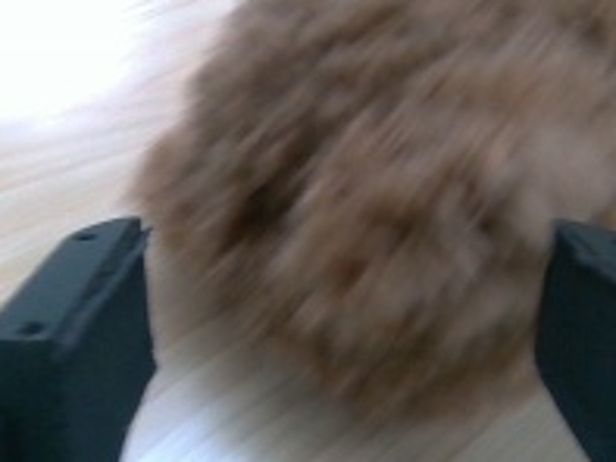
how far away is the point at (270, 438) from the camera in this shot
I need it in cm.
18.2 centimeters.

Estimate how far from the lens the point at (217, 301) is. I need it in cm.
20.8 centimeters.

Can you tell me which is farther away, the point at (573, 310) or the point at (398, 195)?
The point at (398, 195).

